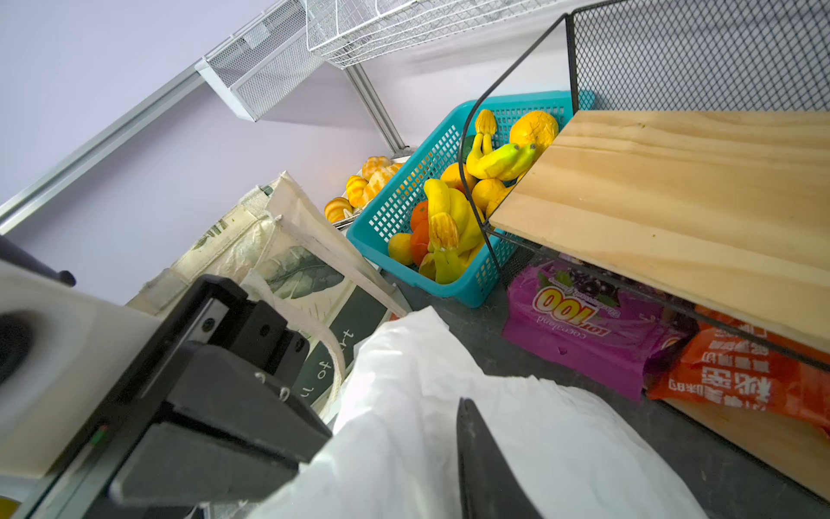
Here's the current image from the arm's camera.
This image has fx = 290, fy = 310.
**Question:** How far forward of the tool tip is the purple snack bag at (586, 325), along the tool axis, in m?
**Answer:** 0.139 m.

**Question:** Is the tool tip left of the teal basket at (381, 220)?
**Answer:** No.

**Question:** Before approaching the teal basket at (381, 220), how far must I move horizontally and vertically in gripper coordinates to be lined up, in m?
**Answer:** Left: 0.062 m, down: 0.104 m.

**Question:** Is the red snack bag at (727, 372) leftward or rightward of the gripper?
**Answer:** Right.

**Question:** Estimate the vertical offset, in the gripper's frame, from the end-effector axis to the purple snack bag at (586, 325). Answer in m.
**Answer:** Down: 0.085 m.

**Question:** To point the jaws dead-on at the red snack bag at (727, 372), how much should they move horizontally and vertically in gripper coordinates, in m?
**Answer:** Right: 0.218 m, down: 0.076 m.

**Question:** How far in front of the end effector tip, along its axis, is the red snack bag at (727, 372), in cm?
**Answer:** 8.2 cm.

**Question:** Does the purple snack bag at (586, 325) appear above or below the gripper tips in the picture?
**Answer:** Above.

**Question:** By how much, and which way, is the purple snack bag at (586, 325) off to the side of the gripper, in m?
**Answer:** Right: 0.150 m.

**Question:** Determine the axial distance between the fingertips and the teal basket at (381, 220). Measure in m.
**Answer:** 0.428 m.

